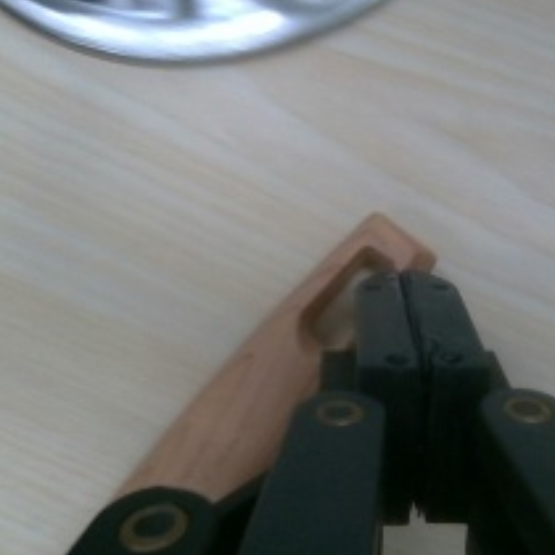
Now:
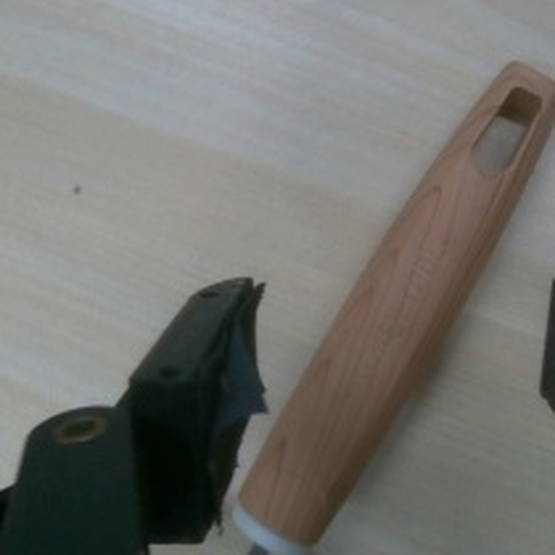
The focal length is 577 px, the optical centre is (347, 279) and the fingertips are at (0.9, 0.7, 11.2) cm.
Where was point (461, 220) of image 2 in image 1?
[270, 397]
